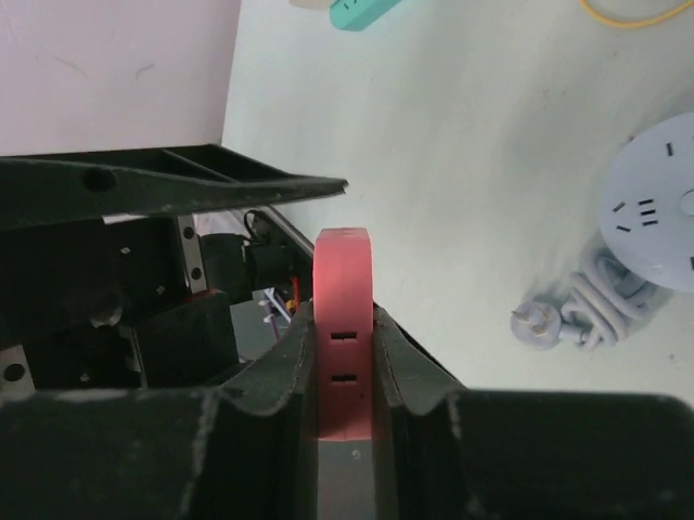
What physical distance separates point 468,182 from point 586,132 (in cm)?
10.1

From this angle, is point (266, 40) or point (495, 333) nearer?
point (495, 333)

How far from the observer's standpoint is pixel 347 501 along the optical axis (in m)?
0.540

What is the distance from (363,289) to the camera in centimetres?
11.7

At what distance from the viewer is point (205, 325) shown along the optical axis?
20.4 centimetres

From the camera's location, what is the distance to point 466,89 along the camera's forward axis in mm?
361

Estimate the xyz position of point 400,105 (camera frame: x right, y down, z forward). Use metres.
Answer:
(0.048, -0.156, 0.419)

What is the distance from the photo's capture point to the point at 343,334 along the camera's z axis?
11.9 cm

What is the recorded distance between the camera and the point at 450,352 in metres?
0.410

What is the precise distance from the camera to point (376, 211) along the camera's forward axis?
1.520ft

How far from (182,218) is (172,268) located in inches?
0.98

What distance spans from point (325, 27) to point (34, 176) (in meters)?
0.444

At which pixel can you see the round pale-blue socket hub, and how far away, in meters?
(659, 206), 0.243 meters

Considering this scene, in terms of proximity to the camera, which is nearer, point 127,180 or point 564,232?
point 127,180

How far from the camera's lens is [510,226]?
34.8 centimetres

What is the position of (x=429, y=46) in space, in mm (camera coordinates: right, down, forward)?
(71, -198, 384)

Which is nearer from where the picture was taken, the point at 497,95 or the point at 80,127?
the point at 497,95

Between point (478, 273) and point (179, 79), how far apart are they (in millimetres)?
575
